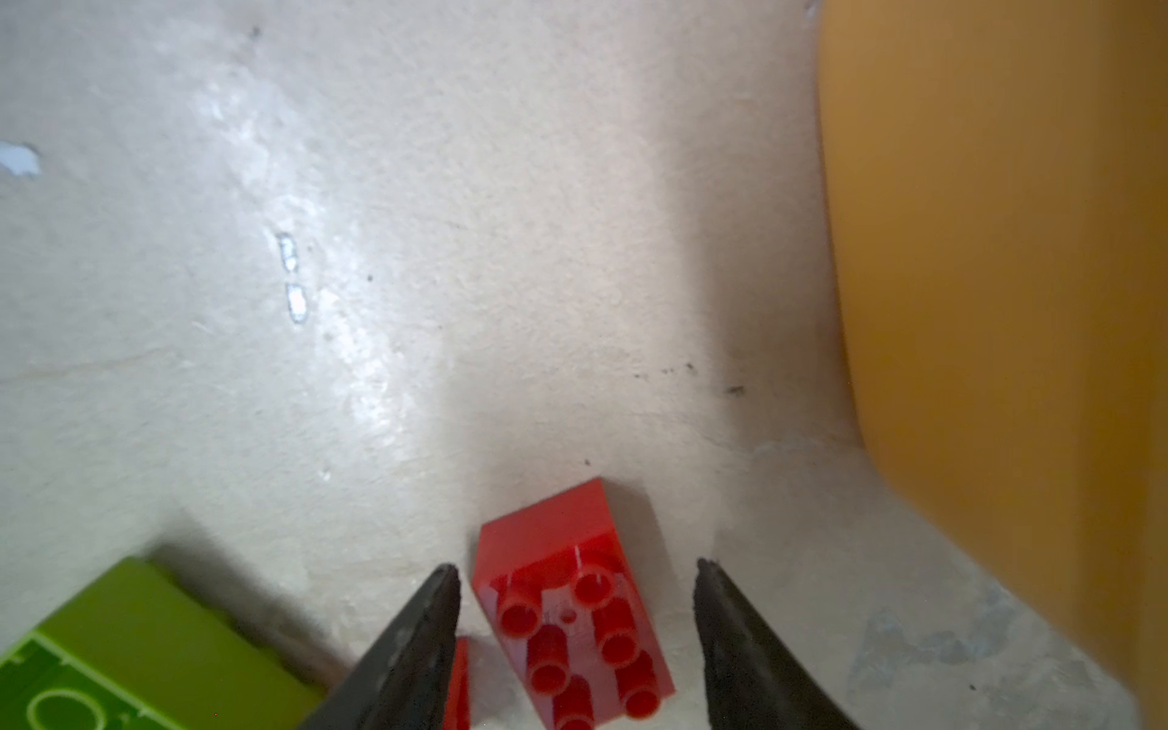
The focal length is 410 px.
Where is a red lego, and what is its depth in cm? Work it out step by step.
Pixel: (553, 584)
Opposite edges: (499, 641), (637, 592)
Size in pixels = √((637 − 499)² + (641 − 592)²) = 146 px
True size ≈ 3.0 cm
Depth = focal length × true size / size in pixels = 410 × 3.0 / 146 = 8.4 cm
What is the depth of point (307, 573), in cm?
10.1
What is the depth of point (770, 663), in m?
0.07
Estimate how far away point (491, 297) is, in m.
0.09
